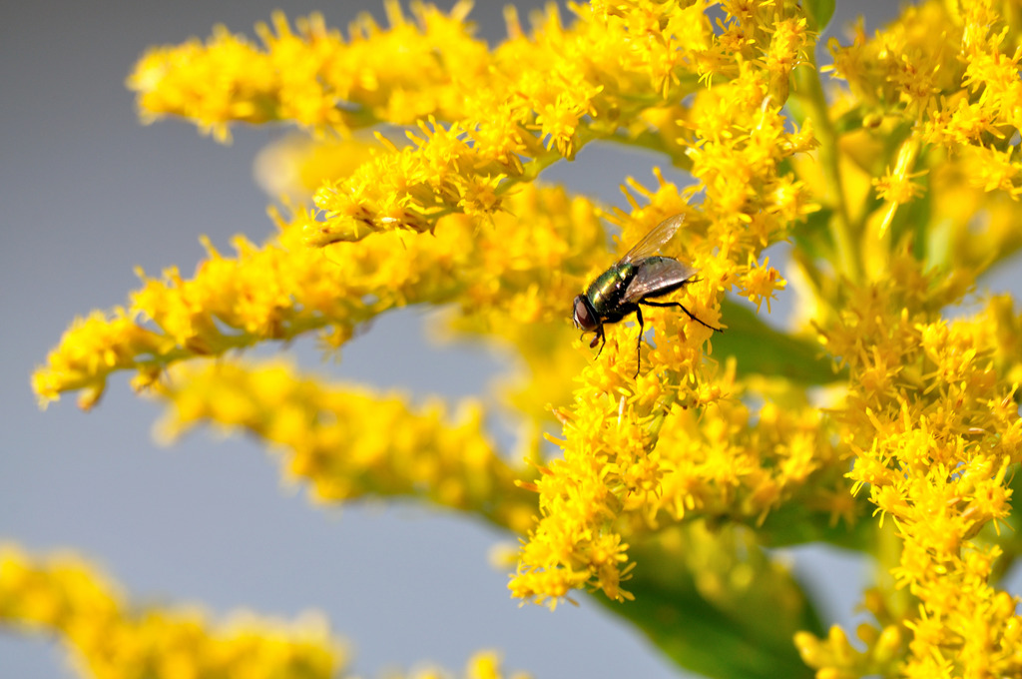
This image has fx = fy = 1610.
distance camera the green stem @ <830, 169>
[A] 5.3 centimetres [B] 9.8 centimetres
[B] 9.8 centimetres
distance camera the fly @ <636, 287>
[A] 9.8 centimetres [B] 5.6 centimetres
[A] 9.8 centimetres
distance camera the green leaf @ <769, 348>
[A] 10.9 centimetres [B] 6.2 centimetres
[A] 10.9 centimetres
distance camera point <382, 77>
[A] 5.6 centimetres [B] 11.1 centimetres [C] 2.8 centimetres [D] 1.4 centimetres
[B] 11.1 centimetres
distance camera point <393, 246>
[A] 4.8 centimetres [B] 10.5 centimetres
[B] 10.5 centimetres
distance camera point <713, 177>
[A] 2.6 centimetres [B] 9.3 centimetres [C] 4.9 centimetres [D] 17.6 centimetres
[B] 9.3 centimetres
